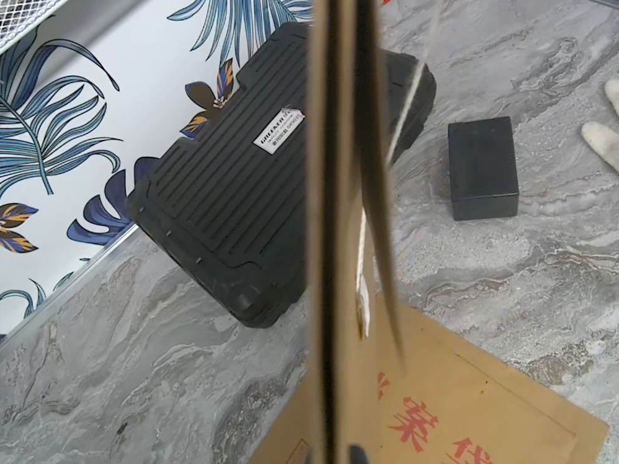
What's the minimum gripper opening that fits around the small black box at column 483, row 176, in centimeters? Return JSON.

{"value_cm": 6.9}

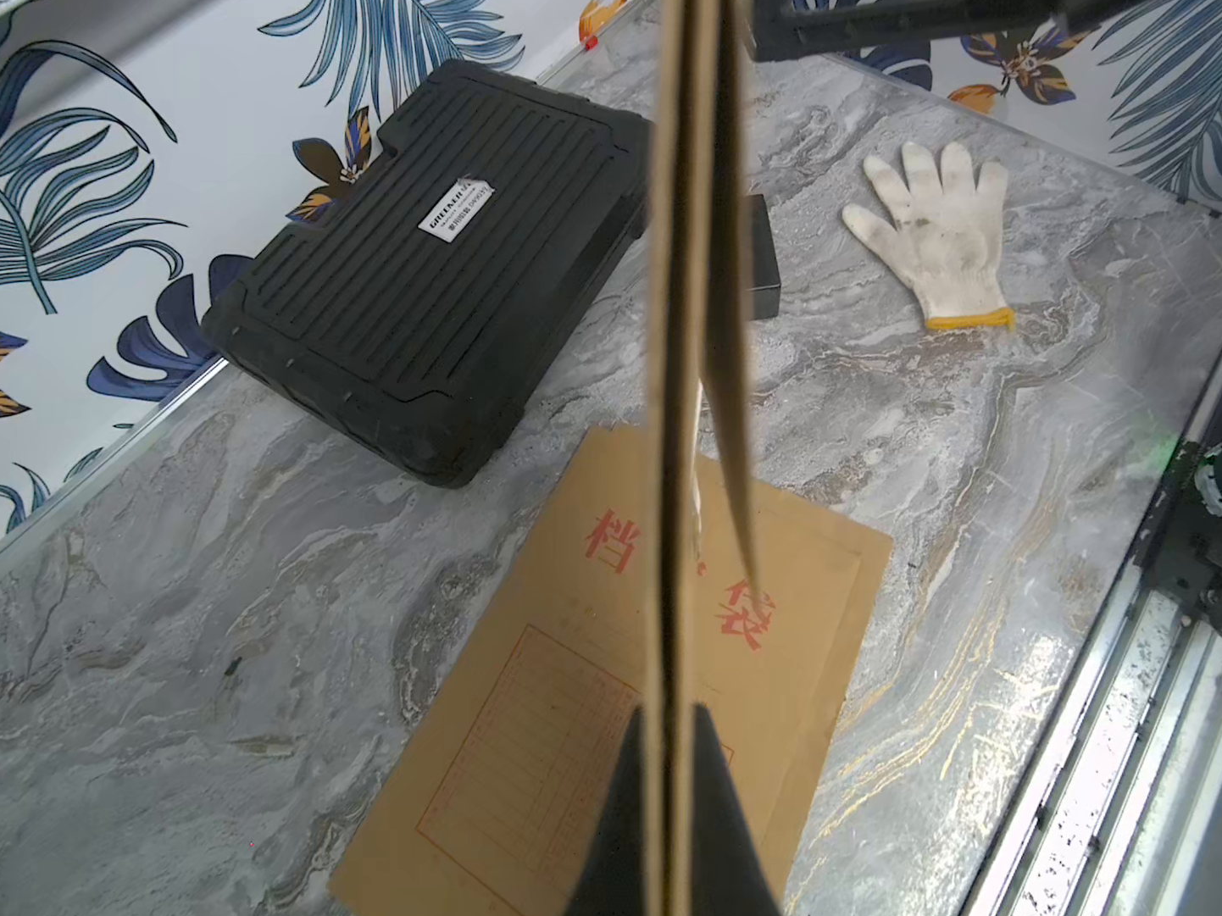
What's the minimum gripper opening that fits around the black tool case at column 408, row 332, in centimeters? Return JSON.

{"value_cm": 24.1}

